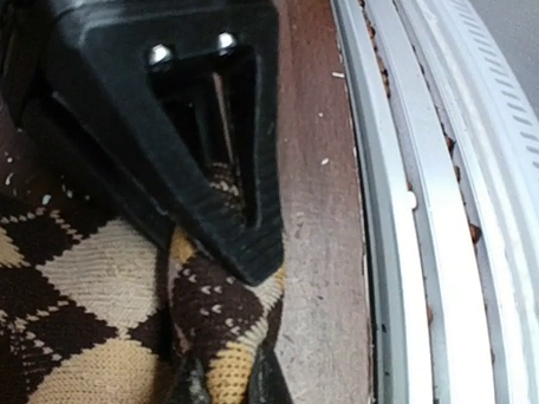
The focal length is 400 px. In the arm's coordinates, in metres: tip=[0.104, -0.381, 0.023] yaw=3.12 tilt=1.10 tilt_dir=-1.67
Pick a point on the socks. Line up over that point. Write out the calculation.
Socks: at (72, 293)
Going straight down, the gripper lands at: (228, 365)
Gap right in the picture ≈ -0.044 m
Gap up in the picture ≈ 0.018 m
Picture right, in the arm's axes = (cos(yaw), sin(yaw)) = (cos(3.12), sin(3.12)) = (-1.000, 0.022)
Picture up, in the arm's axes = (-sin(yaw), cos(yaw)) = (-0.022, -1.000)
Move = gap right * picture right + gap up * picture up = -0.044 * (-1.000, 0.022) + 0.018 * (-0.022, -1.000) = (0.044, -0.019) m
New position = tip + move = (0.104, -0.381) + (0.044, -0.019) = (0.148, -0.400) m
Length of the move = sqrt(0.044^2 + (-0.019)^2) = 0.048 m
Lined up to begin with (within 0.02 m)? 0.048 >= 0.02, so no
